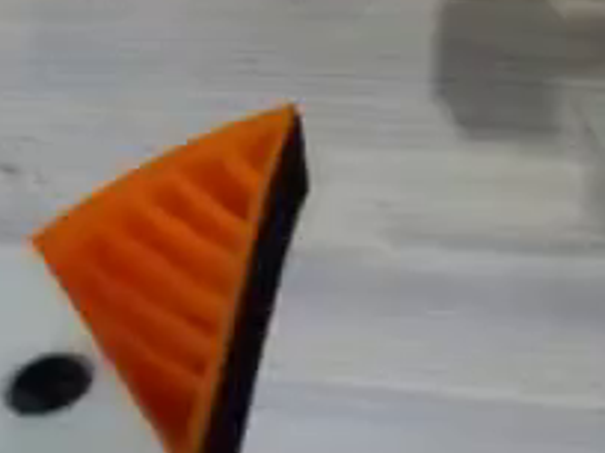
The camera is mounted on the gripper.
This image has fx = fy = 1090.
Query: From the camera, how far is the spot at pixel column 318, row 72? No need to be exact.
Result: roughly 37 centimeters
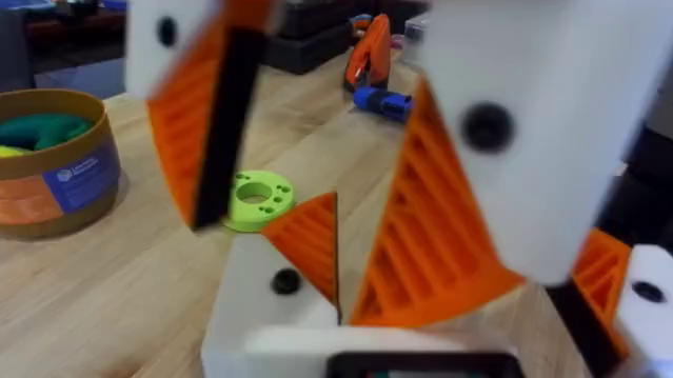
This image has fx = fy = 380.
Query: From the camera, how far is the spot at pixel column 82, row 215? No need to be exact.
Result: roughly 37 centimeters
